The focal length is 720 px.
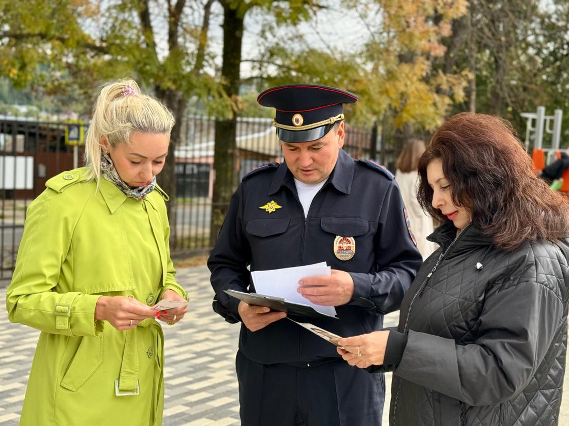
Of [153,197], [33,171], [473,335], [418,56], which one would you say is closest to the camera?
[473,335]

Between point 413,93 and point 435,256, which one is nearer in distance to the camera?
point 435,256

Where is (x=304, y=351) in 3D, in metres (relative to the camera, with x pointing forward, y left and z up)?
(2.66, -0.07, -0.52)

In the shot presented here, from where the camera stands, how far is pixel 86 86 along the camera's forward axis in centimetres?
1310

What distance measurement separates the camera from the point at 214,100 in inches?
404

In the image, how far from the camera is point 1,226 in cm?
927

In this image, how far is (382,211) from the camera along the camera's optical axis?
2.78m

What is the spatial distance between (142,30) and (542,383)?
890 cm

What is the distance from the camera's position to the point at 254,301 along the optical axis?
2.41 metres

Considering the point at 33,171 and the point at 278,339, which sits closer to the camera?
the point at 278,339

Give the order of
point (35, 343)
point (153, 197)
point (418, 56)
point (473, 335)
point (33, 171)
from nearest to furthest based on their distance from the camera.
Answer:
point (473, 335)
point (153, 197)
point (35, 343)
point (33, 171)
point (418, 56)

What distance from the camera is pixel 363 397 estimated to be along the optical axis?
269 centimetres

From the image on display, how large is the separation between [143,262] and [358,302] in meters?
0.79

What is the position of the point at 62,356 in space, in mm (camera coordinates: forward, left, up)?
(2323, 724, -467)

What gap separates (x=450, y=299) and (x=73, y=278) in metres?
1.20

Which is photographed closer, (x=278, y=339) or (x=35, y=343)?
(x=278, y=339)

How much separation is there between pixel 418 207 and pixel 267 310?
23.0 feet

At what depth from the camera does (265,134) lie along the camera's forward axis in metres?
13.4

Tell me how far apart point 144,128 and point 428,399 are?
1.24 meters

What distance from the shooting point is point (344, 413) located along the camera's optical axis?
2.65 m

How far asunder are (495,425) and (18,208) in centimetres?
1009

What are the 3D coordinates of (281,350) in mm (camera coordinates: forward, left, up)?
(2687, 11, -517)

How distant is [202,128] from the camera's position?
1237 centimetres
